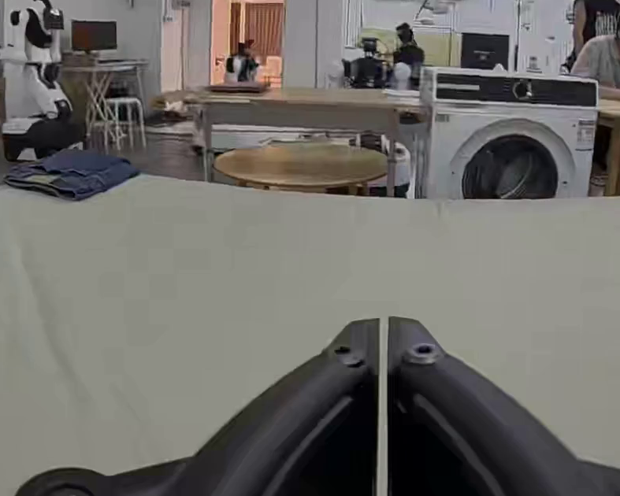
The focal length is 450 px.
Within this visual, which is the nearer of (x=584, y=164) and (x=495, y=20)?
(x=584, y=164)

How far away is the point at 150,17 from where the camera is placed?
528.2 cm

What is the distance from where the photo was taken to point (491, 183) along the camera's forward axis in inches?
57.55

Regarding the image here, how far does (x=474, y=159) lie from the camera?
1411mm

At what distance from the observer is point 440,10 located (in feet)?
23.67

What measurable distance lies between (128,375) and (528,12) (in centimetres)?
856.9

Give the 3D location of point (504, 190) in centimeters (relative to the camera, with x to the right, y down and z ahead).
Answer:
(68.0, -18.0, 146.8)

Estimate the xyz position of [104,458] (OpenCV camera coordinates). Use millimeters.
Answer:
(-166, 178, 326)

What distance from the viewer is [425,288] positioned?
23.76 inches

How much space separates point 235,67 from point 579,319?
10.879 ft

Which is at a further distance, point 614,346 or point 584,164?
point 584,164

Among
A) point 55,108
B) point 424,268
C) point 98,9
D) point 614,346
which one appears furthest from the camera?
point 98,9

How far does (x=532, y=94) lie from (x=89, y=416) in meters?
1.43

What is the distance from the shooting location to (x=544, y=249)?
0.70m

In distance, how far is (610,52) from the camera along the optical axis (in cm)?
172.0

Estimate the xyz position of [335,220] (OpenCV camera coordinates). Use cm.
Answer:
(4.9, -5.3, 86.3)

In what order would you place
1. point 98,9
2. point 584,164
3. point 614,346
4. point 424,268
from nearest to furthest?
point 614,346 → point 424,268 → point 584,164 → point 98,9

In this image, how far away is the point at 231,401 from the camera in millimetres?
406

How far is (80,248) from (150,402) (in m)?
0.38

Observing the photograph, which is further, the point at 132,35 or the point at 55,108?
the point at 132,35

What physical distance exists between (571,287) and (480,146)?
36.01 inches

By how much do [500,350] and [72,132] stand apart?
3713 mm

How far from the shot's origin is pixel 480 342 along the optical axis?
1.569 ft
